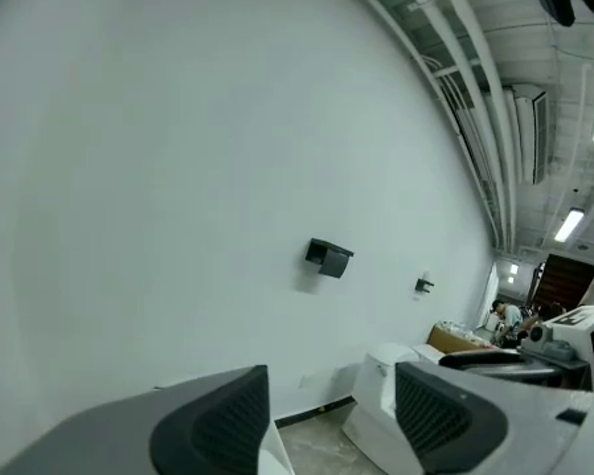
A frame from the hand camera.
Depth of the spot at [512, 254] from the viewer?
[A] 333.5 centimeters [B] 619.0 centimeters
A

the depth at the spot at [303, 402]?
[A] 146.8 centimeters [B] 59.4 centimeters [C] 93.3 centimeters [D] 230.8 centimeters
C

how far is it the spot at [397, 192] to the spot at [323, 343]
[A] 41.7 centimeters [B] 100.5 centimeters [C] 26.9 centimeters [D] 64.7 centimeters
B

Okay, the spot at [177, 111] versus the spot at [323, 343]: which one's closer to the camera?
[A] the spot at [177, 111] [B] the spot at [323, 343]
A

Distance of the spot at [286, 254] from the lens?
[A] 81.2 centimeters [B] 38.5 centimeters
A

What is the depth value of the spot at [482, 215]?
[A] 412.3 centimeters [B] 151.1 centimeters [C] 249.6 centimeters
C

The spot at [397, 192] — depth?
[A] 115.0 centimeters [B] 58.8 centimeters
A

